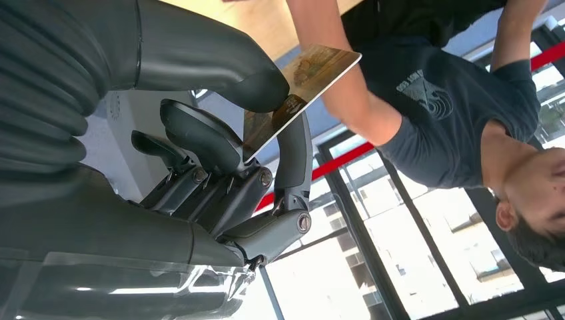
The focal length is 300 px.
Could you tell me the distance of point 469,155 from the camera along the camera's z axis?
0.601 m

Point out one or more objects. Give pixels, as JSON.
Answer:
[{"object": "thin brownish printed card", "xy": [300, 93]}]
